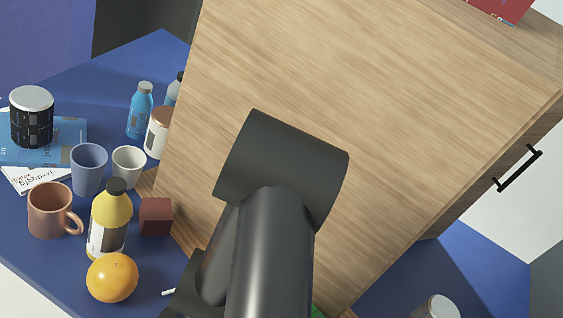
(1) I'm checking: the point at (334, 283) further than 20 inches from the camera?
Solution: Yes.
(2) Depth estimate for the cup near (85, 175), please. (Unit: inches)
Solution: Around 32.9 inches.
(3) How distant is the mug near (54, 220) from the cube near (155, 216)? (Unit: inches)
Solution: Around 6.8 inches.
